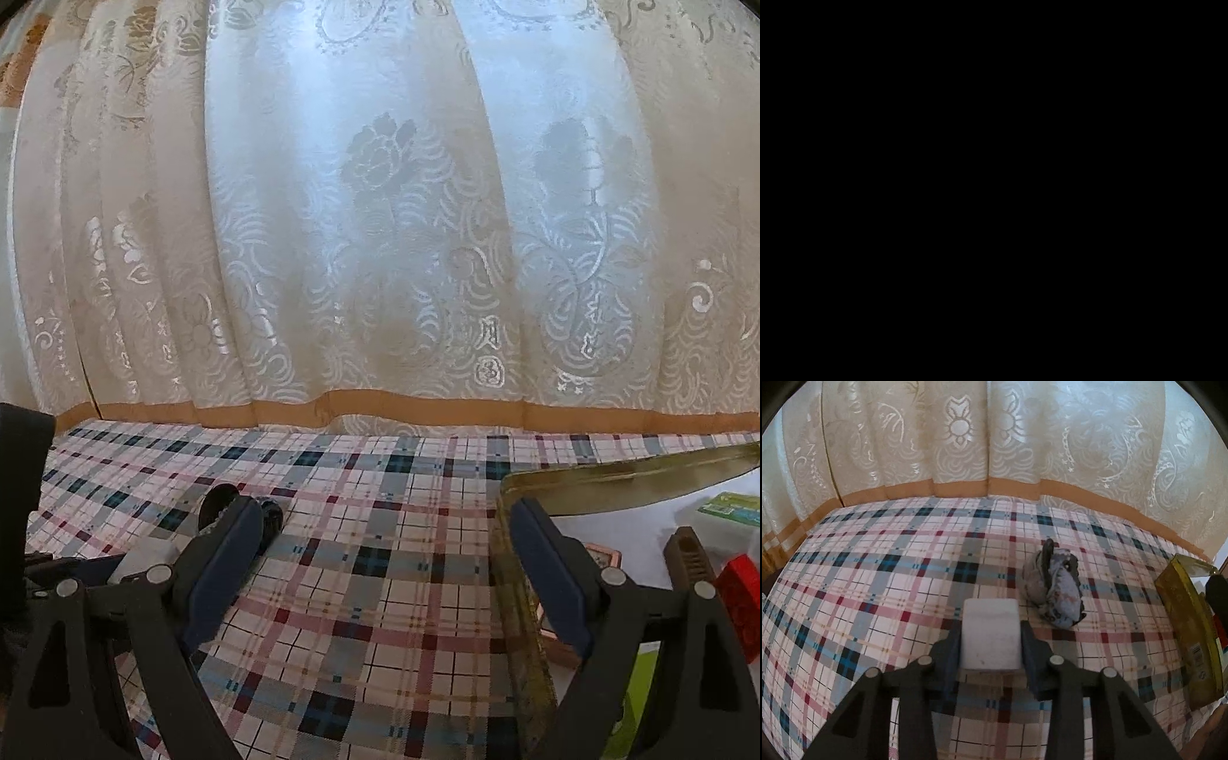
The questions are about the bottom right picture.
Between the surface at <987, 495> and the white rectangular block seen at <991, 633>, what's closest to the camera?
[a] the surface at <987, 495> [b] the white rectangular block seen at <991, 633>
[b] the white rectangular block seen at <991, 633>
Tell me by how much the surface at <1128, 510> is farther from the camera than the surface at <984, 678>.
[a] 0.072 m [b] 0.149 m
[b] 0.149 m
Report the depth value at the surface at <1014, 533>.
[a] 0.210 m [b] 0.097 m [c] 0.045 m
[a] 0.210 m
